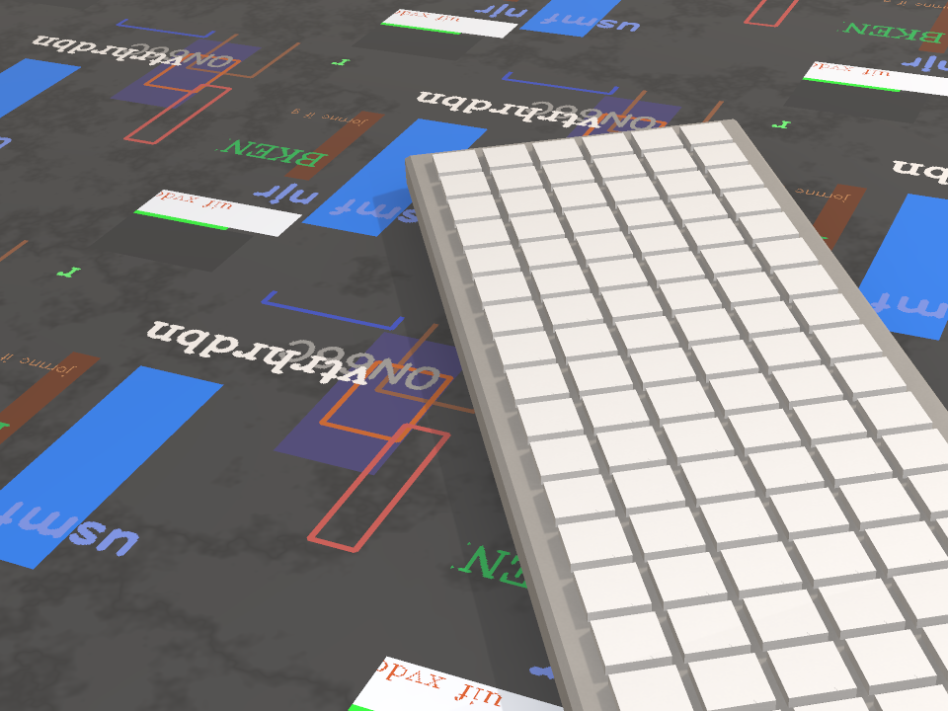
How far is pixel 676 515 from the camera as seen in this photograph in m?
0.44

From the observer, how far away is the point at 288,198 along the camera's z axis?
0.64 meters

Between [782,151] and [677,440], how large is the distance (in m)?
0.22

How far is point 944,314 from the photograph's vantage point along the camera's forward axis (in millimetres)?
547

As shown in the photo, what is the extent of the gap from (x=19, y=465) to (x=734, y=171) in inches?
10.63

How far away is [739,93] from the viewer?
70.2 cm

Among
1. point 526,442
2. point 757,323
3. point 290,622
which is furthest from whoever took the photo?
point 757,323

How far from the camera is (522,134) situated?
67.8 cm

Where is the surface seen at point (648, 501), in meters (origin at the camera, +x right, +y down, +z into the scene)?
(0.046, 0.038, 0.443)

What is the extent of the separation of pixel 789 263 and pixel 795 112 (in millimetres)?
157

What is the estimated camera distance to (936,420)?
473mm

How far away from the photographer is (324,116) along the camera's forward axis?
70.2 cm

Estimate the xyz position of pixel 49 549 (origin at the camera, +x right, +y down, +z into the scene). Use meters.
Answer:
(-0.117, 0.054, 0.464)

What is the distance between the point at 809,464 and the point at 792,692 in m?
0.09

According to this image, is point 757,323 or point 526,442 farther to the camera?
point 757,323

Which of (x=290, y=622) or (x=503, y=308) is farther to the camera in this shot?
(x=503, y=308)

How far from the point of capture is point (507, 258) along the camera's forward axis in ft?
1.83

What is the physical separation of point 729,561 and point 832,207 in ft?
0.75

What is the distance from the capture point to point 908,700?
37.7 cm

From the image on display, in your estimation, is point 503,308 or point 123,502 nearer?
point 123,502

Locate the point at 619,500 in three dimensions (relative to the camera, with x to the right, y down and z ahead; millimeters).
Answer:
(39, 39, 448)

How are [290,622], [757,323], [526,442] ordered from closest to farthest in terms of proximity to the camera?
[290,622], [526,442], [757,323]

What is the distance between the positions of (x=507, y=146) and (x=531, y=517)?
0.728 feet
